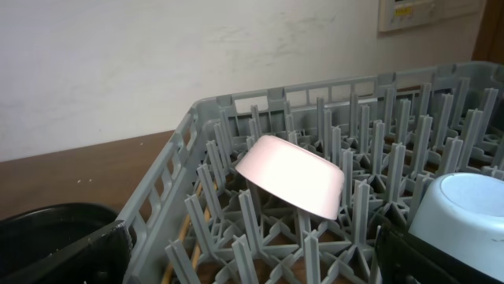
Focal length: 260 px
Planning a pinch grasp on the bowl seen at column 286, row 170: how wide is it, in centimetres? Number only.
5.3

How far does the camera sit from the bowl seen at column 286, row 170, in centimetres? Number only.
24.0

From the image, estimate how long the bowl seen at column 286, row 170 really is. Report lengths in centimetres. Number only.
10.3

